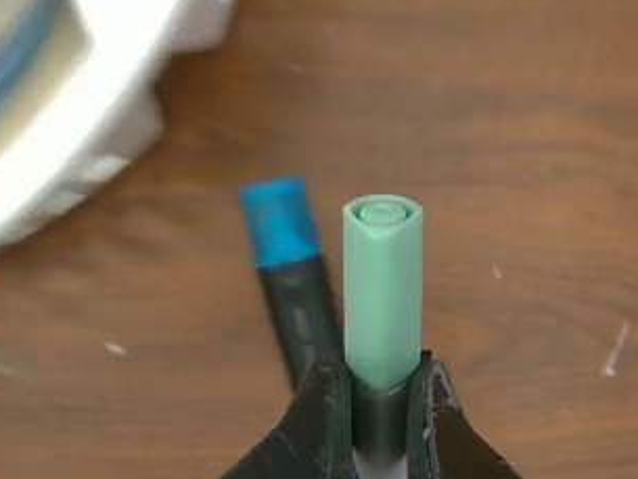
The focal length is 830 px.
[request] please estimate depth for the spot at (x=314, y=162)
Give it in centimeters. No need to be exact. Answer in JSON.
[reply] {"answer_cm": 35}
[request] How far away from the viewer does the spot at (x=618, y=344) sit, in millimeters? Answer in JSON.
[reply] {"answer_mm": 341}
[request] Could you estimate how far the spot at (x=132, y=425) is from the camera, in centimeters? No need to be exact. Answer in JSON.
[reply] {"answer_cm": 36}
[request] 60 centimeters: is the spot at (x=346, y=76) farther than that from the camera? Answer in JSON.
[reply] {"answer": false}
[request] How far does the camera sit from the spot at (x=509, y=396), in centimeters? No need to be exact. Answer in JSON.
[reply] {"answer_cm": 34}
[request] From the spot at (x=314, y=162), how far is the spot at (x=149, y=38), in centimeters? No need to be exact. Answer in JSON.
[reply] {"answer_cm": 16}
